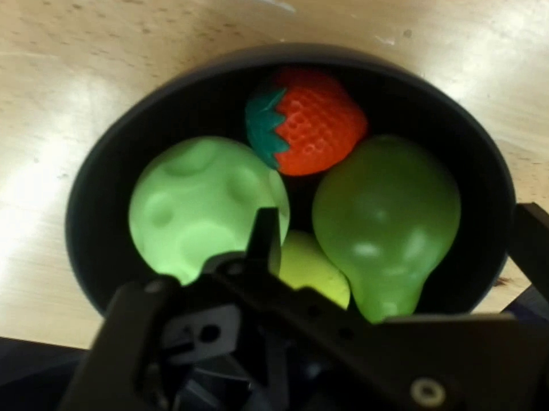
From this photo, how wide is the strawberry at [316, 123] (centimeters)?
My estimate is 4.0 cm.

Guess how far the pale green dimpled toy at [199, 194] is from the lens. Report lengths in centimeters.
The camera is 15.0 cm from the pale green dimpled toy at [199, 194].

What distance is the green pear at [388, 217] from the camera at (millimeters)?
I'd say 163 mm.

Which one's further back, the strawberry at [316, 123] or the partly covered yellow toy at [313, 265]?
the partly covered yellow toy

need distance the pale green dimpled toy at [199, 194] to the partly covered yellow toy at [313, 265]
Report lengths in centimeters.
I get 6.0 cm.

